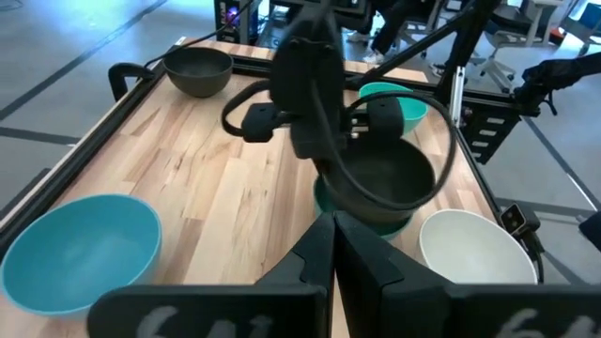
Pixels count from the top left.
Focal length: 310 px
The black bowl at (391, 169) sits 0.406 m from the camera.
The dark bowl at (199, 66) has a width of 0.131 m.
